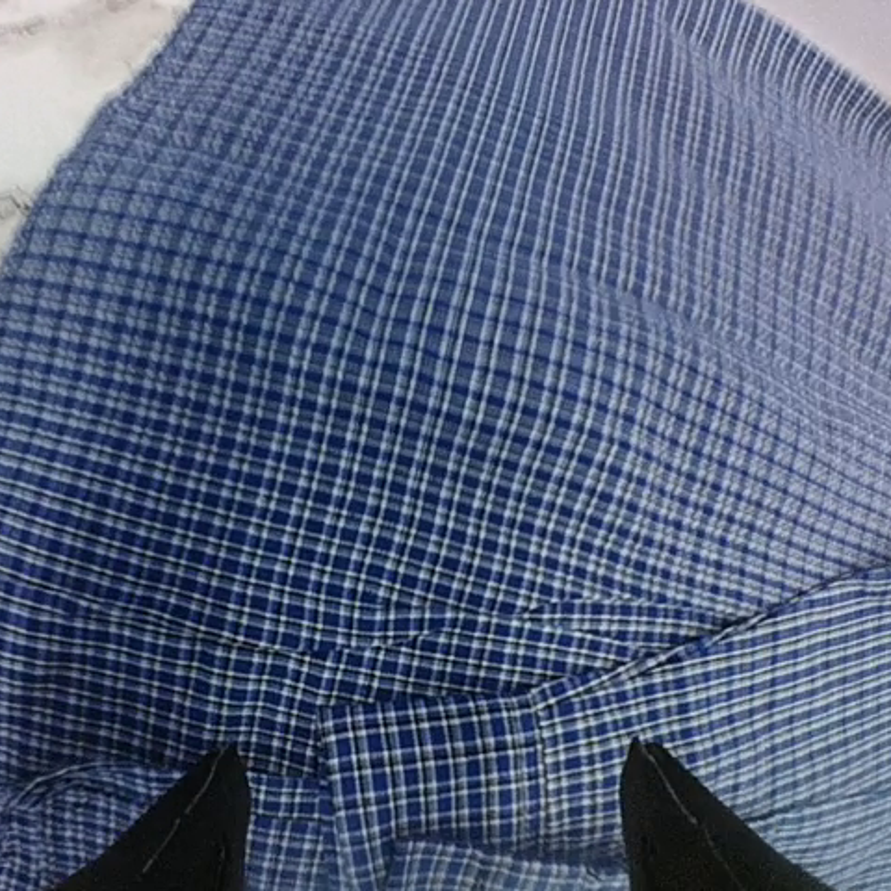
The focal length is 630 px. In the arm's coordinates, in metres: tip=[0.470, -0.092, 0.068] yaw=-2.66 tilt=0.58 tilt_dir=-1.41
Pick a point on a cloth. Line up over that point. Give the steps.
Cloth: at (485, 394)
Going straight down, the gripper lands at: (389, 698)
Error right in the image ≈ 0.026 m
Error up in the image ≈ 0.078 m
Image right, in the arm's axes = (cos(yaw), sin(yaw)) = (cos(-2.66), sin(-2.66)) = (-0.886, -0.463)
Image up, in the arm's axes = (-sin(yaw), cos(yaw)) = (0.463, -0.886)
Move = error right × image right + error up × image up = 0.026 × (-0.886, -0.463) + 0.078 × (0.463, -0.886) = (0.013, -0.081) m
Goal = tip + move = (0.470, -0.092) + (0.013, -0.081) = (0.483, -0.173) m
Distance to move = √(0.013² + (-0.081)²) = 0.082 m
Lined up before the move (within 0.02 m)? 0.082 ≥ 0.02, so no
